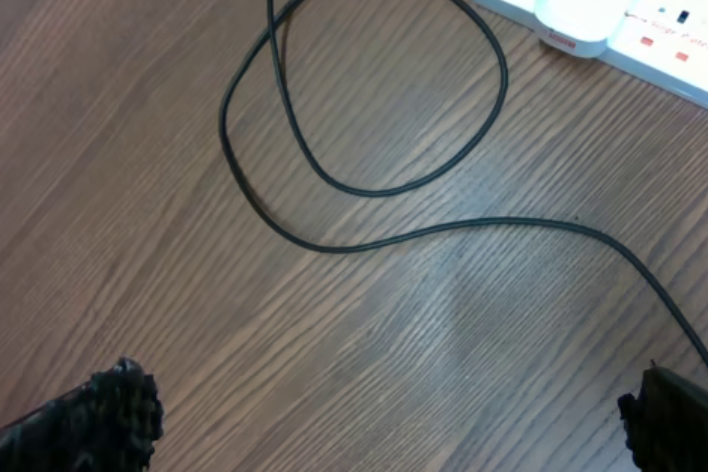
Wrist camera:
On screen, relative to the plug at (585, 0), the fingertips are lower.
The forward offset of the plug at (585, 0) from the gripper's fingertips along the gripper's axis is 24.2 cm.
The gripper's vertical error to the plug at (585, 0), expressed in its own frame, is 6.5 cm up.
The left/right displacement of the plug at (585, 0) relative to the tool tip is 10.6 cm to the right.
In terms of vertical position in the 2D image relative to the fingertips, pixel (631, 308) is further up.
